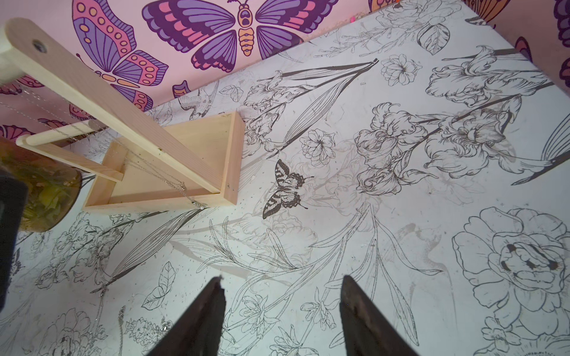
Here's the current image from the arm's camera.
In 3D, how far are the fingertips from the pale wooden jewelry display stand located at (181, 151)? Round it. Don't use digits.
twenty centimetres
